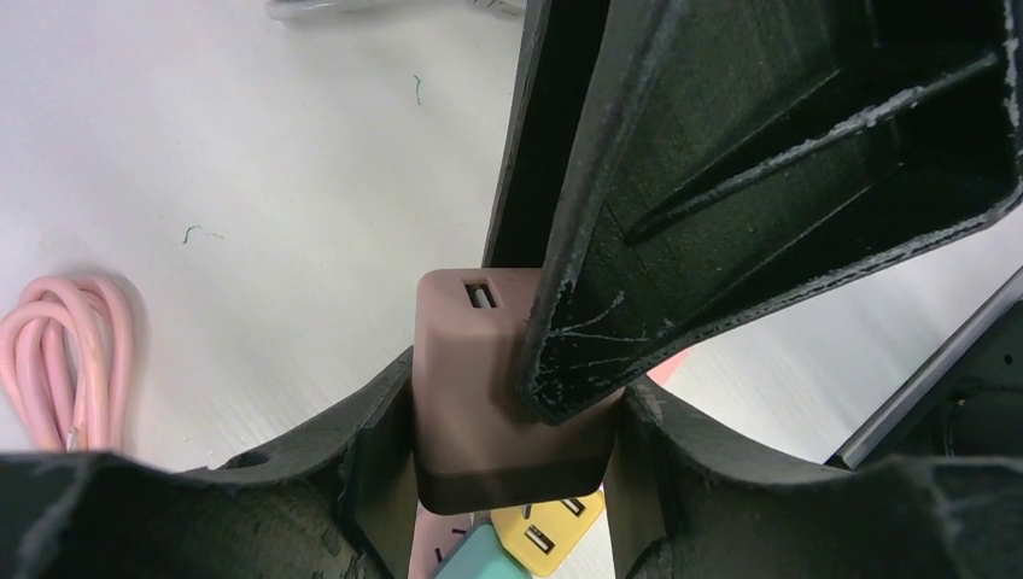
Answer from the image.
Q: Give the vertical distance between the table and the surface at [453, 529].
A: ~2.9 centimetres
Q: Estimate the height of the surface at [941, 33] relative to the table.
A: ~22.1 centimetres
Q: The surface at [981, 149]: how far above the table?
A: ~21.7 centimetres
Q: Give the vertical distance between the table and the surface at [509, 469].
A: ~16.3 centimetres
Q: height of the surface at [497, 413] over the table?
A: ~17.1 centimetres
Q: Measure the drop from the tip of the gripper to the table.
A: ~12.4 centimetres
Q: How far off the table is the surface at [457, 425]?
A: ~16.9 centimetres
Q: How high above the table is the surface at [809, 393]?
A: ~0.0 centimetres
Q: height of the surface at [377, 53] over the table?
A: ~0.0 centimetres
